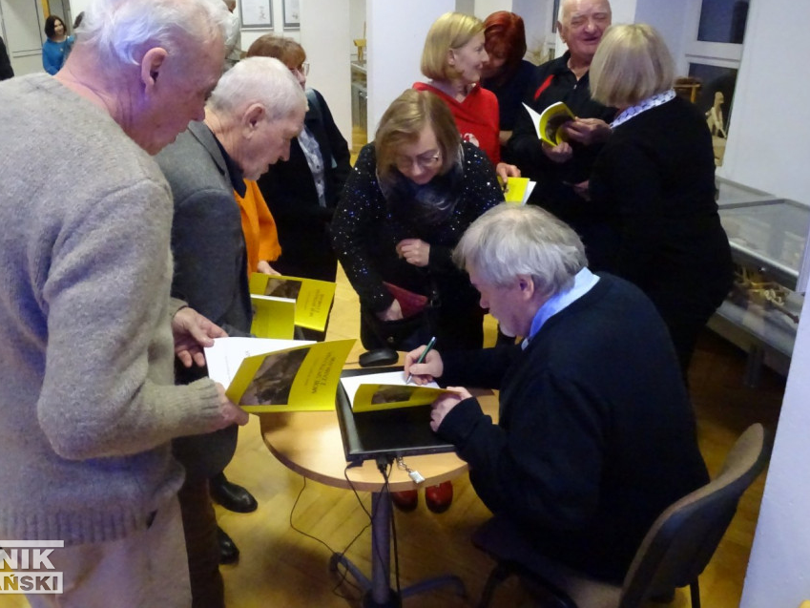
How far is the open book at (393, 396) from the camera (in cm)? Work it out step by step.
Edges: (347, 398), (444, 389)
True size: about 20.8 cm
Size in pixels = sqrt((444 - 347)^2 + (398 - 389)^2) = 97 px
Focal length: about 640 px
Distance = focal length * true size / size in pixels = 640 * 20.8 / 97 = 137.2 cm
